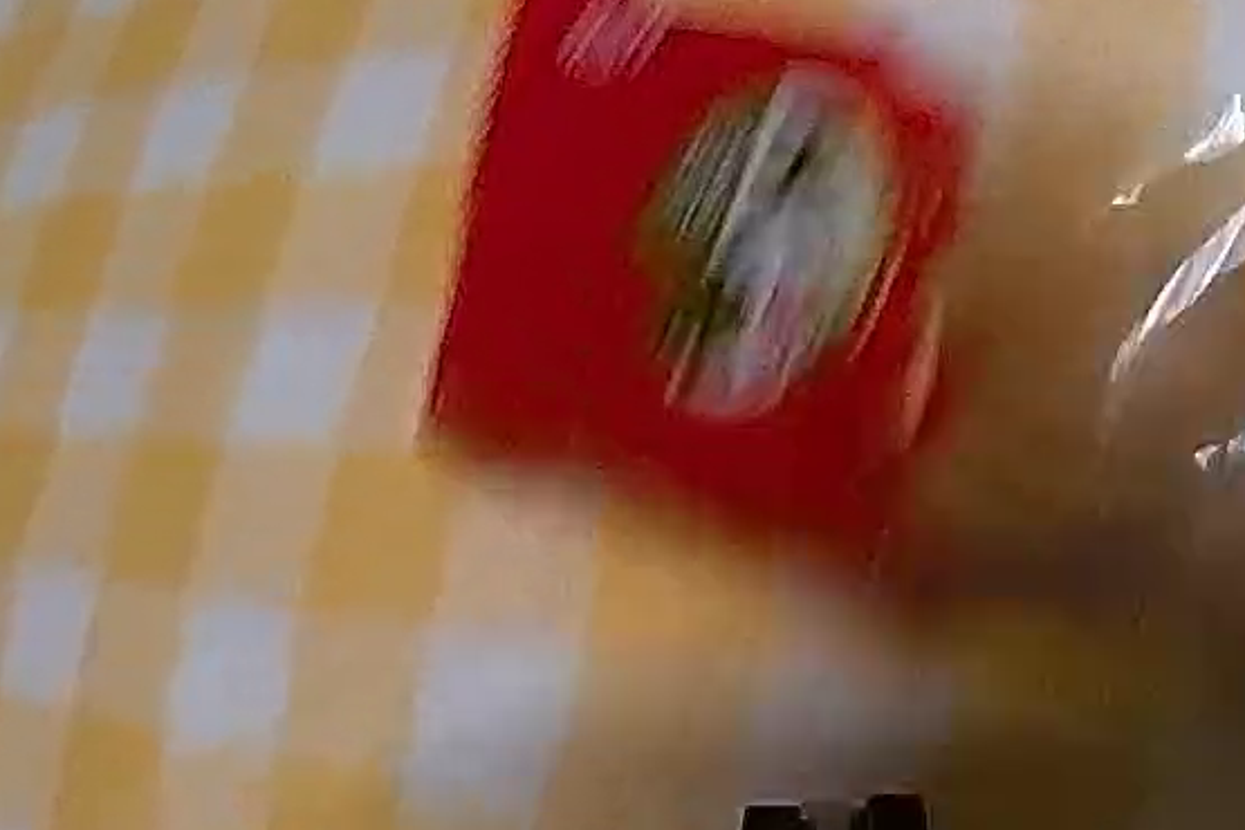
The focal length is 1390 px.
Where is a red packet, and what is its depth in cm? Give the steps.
Pixel: (712, 216)
Endpoints: (643, 484), (773, 29)
Size in pixels = √((773 − 643)² + (484 − 29)²) = 473 px
Real size ≈ 4.2 cm
Distance from the camera = focal length × real size ÷ size in pixels = 1390 × 4.2 ÷ 473 = 12.3 cm
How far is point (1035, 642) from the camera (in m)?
0.120
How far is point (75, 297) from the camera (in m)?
0.187
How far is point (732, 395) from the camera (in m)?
0.110
